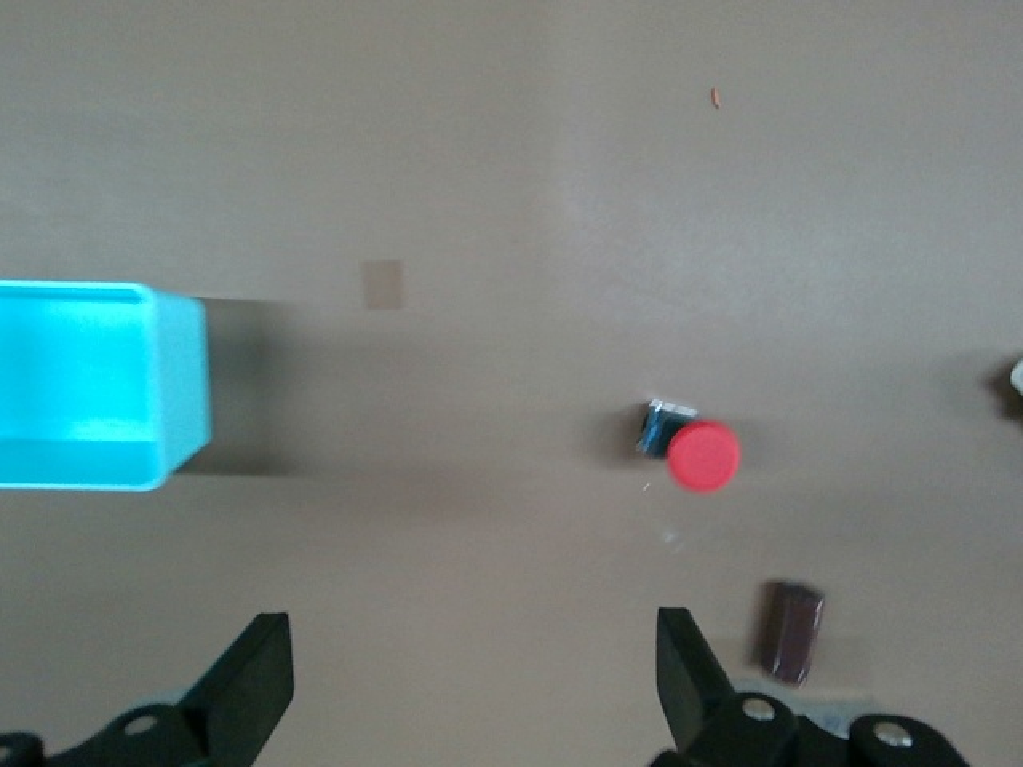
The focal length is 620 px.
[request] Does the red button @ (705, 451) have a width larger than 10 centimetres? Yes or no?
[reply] No.
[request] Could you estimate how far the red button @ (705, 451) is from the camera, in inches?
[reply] 13 inches from the camera.
